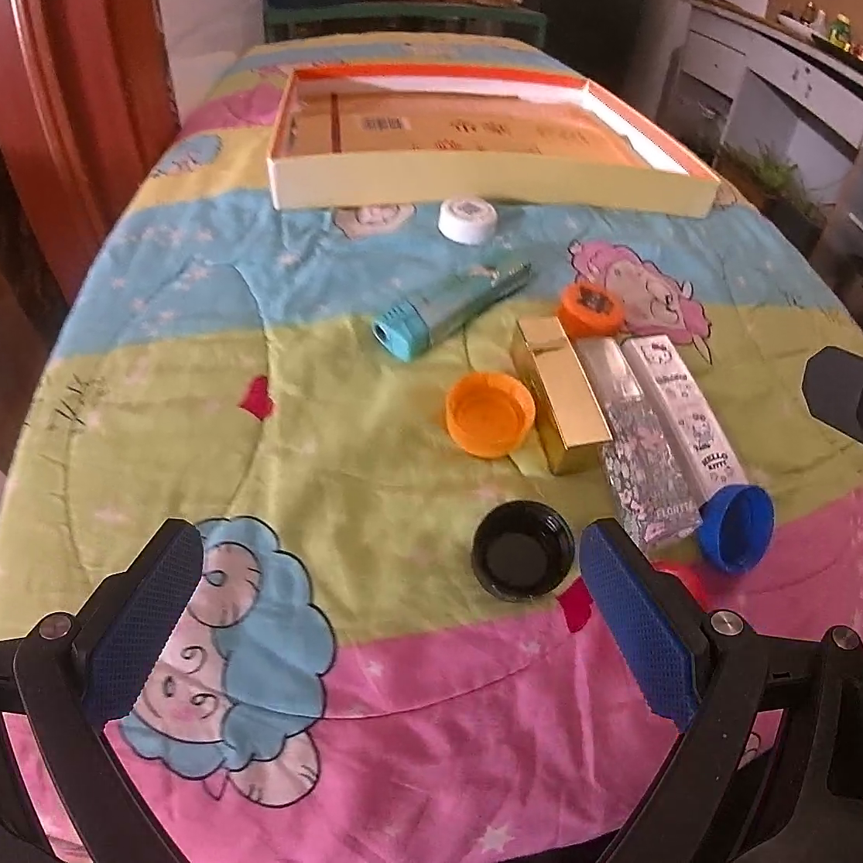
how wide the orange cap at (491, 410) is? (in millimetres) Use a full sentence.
The real width of the orange cap at (491, 410) is roughly 31 millimetres.
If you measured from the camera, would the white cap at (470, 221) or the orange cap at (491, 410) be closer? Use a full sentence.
Between the white cap at (470, 221) and the orange cap at (491, 410), the one closer to the camera is the orange cap.
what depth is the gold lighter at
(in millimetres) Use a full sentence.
The distance between the camera and the gold lighter comes out to 147 millimetres.
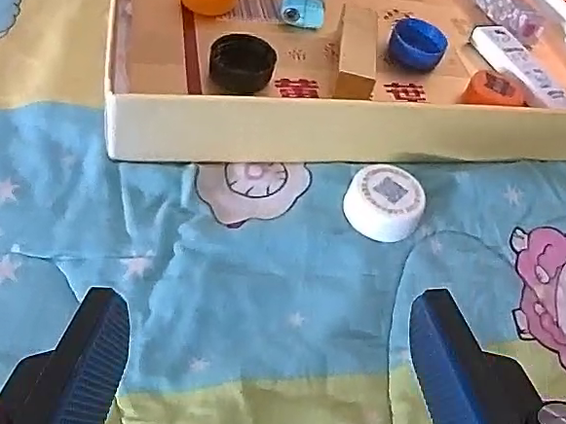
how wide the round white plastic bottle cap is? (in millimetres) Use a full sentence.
The real width of the round white plastic bottle cap is roughly 30 millimetres.
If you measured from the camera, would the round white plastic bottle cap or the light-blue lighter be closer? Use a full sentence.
Between the round white plastic bottle cap and the light-blue lighter, the one closer to the camera is the round white plastic bottle cap.
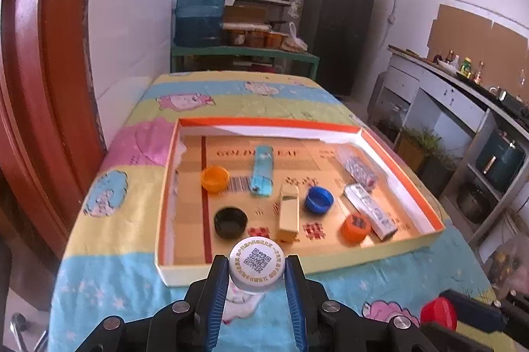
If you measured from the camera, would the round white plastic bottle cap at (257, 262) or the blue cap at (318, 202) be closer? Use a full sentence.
Between the round white plastic bottle cap at (257, 262) and the blue cap at (318, 202), the one closer to the camera is the round white plastic bottle cap.
